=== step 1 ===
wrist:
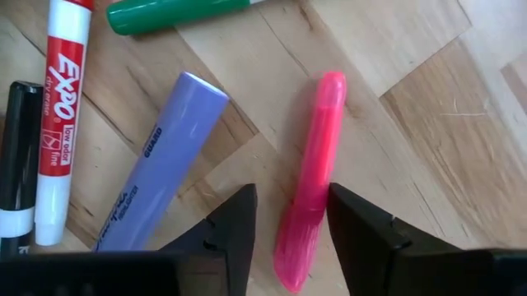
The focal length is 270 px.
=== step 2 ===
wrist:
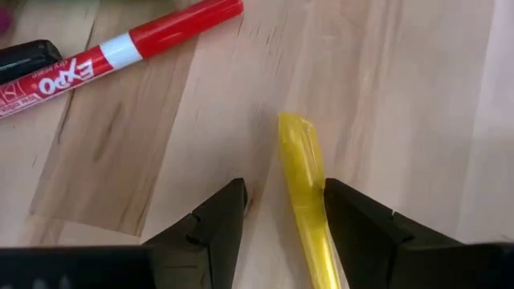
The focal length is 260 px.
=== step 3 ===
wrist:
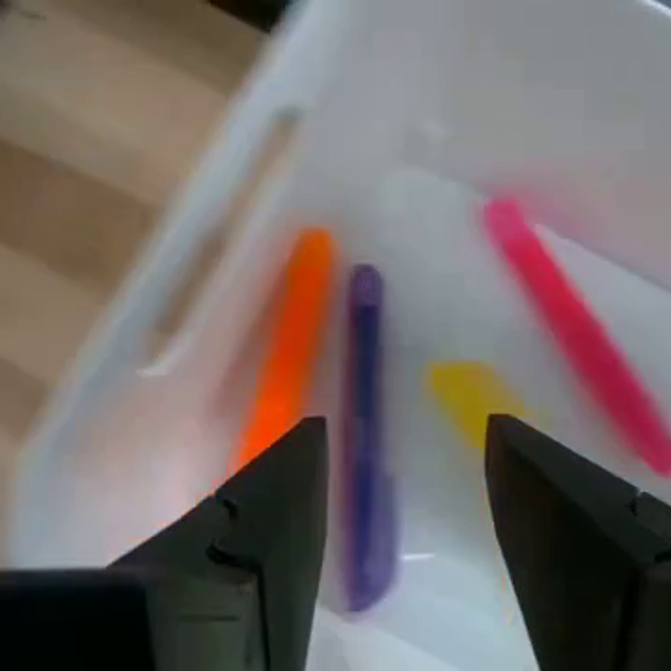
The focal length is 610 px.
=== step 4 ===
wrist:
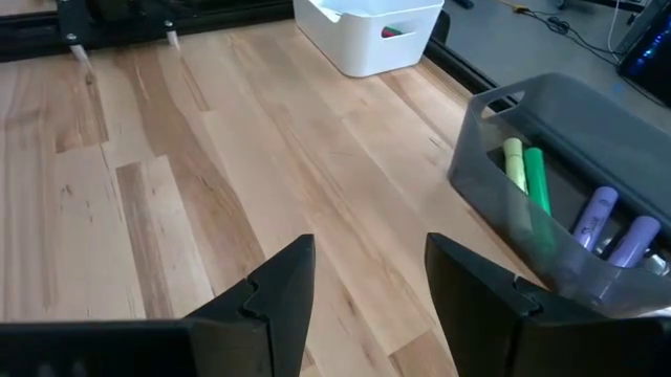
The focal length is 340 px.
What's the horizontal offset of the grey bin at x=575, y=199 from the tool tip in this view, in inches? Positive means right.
+8.6
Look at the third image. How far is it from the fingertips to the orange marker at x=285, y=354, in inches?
2.4
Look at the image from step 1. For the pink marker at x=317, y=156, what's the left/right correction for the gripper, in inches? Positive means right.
+0.3
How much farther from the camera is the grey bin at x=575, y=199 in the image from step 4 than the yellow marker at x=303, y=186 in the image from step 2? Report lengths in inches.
9.4
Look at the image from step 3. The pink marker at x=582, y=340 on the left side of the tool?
no
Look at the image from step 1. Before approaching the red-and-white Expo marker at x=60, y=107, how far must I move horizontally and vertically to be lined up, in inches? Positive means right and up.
-3.2, +1.5
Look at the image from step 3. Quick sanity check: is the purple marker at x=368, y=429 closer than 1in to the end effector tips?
no
